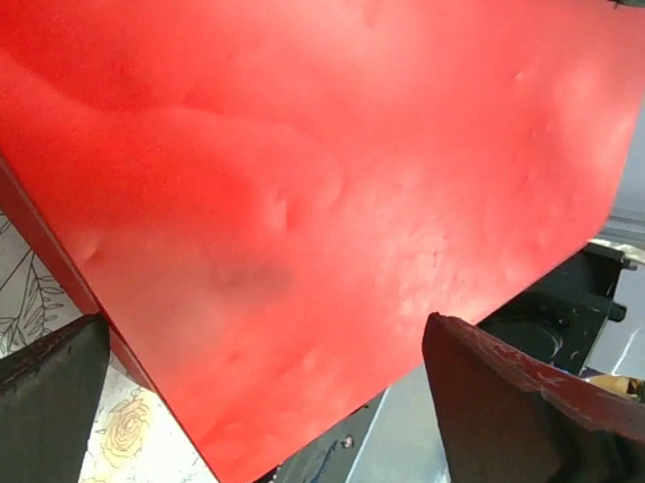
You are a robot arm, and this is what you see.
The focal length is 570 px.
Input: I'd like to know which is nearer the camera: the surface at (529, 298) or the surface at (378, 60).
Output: the surface at (378, 60)
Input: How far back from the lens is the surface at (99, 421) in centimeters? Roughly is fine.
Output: 21 centimeters
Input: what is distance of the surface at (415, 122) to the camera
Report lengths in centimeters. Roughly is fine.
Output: 17 centimeters
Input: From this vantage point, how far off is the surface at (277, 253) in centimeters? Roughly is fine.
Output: 16 centimeters
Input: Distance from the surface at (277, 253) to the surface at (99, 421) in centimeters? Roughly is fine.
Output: 11 centimeters
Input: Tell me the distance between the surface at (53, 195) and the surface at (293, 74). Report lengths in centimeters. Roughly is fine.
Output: 6 centimeters
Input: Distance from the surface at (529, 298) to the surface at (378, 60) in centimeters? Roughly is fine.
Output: 27 centimeters
